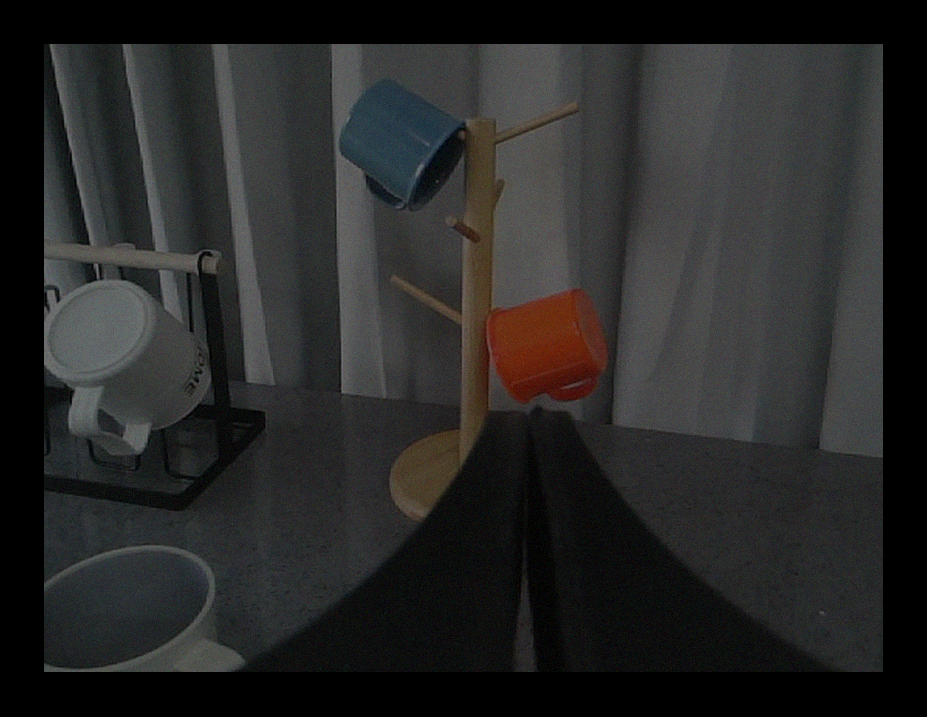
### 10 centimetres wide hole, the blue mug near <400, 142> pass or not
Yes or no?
Yes.

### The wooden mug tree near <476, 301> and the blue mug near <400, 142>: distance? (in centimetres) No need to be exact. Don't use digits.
Thirteen centimetres.

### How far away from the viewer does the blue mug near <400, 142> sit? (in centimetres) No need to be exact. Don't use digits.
Fifty-two centimetres.

